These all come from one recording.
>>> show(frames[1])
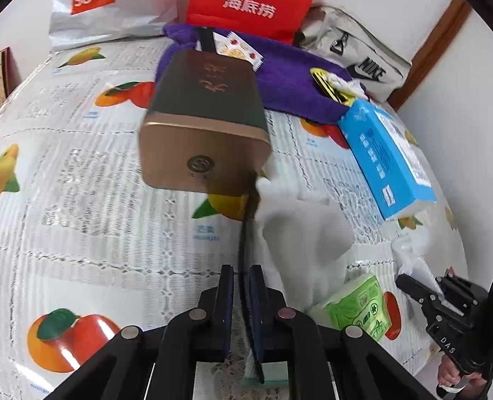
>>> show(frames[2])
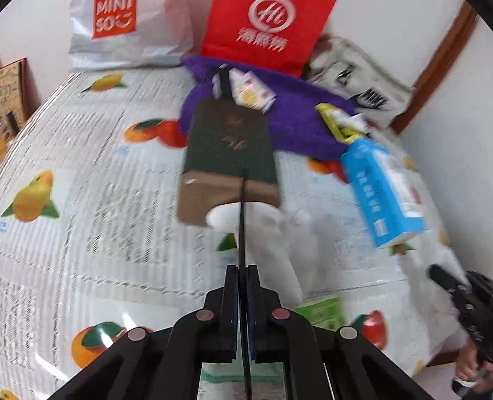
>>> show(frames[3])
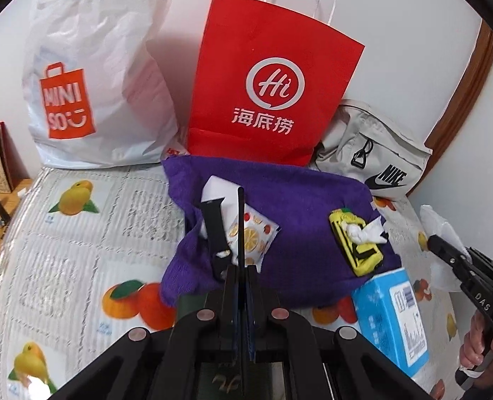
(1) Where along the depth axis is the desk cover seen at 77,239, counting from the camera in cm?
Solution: 20.6 cm.
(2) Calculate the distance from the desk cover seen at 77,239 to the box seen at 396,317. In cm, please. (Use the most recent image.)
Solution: 40.9 cm.
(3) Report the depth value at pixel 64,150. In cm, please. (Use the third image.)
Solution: 22.8 cm.
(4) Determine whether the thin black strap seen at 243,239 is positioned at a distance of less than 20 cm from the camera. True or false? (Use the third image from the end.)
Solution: True.
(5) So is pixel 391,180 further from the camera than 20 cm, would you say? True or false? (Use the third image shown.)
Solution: True.
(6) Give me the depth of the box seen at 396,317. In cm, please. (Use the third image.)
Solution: 19.3 cm.
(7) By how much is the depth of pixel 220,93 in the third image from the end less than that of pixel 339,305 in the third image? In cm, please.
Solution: 11.8 cm.
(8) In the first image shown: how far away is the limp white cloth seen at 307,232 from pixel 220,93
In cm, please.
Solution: 11.1 cm.
